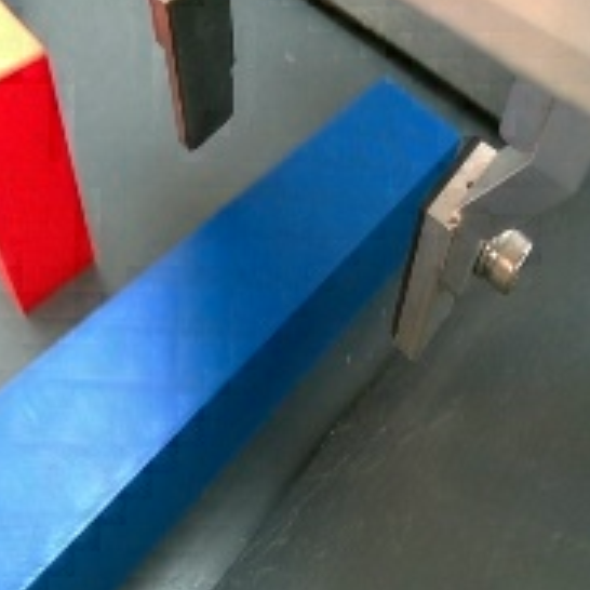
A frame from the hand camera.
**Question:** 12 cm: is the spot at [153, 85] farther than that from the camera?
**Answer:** yes

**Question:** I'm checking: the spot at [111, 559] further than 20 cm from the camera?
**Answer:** no

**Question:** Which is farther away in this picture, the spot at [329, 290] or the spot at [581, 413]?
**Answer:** spot at [329, 290]

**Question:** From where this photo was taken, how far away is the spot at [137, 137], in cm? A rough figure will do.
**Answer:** 23

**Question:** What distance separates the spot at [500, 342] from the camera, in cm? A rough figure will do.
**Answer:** 15

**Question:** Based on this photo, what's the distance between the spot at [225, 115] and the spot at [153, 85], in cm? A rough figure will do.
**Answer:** 11

